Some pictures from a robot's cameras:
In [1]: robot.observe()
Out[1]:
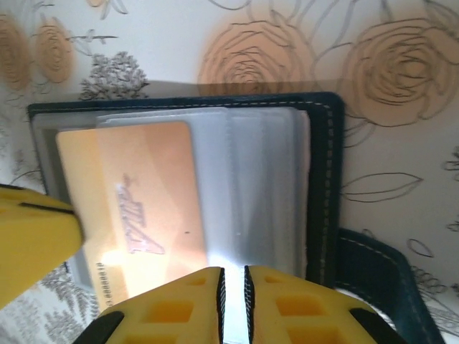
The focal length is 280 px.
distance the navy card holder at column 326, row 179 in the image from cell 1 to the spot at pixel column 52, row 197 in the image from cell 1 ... 13 centimeters.
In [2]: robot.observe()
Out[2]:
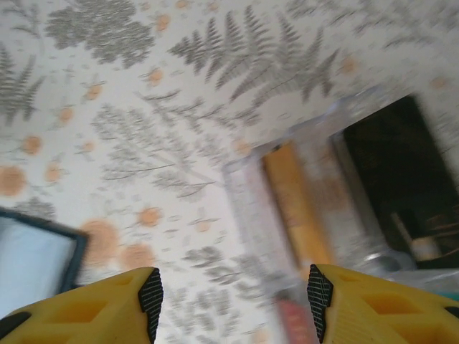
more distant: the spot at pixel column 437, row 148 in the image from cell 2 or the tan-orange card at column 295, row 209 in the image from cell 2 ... The tan-orange card at column 295, row 209 in the image from cell 2.
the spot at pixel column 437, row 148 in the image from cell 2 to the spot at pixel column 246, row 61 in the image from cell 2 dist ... 18 centimeters.
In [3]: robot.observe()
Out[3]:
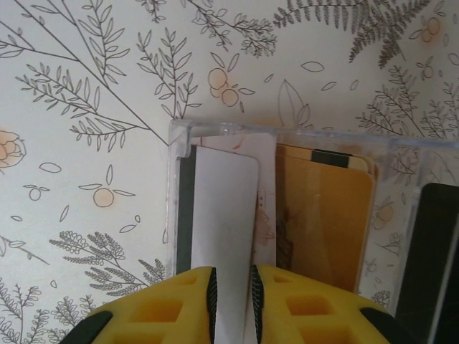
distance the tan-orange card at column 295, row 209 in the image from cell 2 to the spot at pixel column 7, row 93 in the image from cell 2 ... 30 centimeters.
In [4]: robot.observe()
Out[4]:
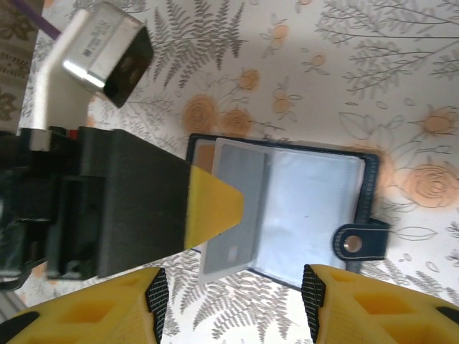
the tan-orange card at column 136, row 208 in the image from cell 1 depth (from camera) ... 10 centimeters.
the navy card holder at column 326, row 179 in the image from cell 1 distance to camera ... 8 centimeters.
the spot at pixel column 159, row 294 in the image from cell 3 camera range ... 7 centimeters.
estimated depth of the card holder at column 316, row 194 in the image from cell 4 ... 19 centimeters.
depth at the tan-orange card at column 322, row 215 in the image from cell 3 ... 8 centimeters.
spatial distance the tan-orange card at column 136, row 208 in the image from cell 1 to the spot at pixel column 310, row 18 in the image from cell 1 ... 8 centimeters.
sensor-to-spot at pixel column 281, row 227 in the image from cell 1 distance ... 9 centimeters.
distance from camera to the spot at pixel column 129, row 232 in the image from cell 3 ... 14 centimeters.
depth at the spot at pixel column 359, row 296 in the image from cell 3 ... 7 centimeters.
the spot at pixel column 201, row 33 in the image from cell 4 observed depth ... 27 centimeters.
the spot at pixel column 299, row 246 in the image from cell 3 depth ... 9 centimeters.
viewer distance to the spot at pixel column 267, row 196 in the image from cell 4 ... 21 centimeters.
